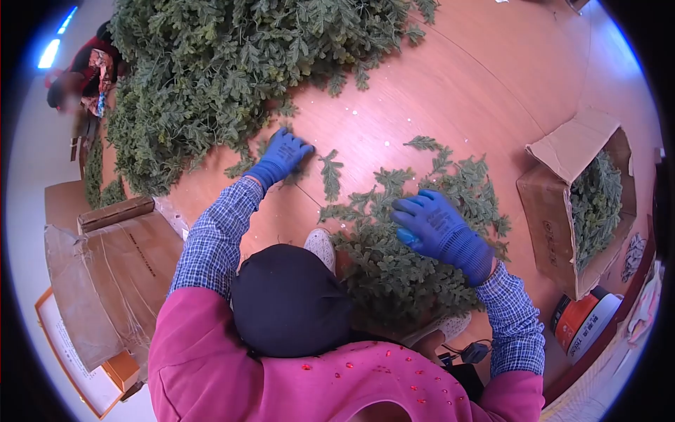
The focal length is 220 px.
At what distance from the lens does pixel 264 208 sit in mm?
609

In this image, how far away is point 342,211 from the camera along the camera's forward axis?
53.7cm

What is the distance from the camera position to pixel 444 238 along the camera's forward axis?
27.6 centimetres

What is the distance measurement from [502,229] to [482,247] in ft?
0.908

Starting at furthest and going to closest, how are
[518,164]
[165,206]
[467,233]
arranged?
[165,206] > [518,164] > [467,233]

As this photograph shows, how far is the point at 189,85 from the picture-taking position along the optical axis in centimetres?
40.0

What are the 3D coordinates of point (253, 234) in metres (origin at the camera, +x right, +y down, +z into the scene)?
(-0.269, 0.073, 0.638)

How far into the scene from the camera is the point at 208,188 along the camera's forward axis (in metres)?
0.644

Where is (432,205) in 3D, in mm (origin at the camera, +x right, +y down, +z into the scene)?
(142, -10, 311)

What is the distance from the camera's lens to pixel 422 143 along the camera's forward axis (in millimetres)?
466

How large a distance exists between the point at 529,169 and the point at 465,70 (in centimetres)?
31.6

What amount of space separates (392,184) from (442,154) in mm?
145

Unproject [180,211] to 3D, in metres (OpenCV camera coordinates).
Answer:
(-0.655, 0.000, 0.717)

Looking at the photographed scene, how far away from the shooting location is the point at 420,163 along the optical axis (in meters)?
0.492

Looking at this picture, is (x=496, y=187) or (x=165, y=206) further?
(x=165, y=206)

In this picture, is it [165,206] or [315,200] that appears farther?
[165,206]

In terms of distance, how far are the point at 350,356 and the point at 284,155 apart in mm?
405

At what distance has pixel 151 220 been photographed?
0.672m

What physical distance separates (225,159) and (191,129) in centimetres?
16.6

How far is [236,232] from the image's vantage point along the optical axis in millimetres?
339

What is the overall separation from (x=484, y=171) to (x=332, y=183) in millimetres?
390

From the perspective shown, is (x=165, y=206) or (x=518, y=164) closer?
(x=518, y=164)

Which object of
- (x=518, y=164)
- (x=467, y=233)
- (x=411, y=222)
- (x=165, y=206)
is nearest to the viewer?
(x=467, y=233)
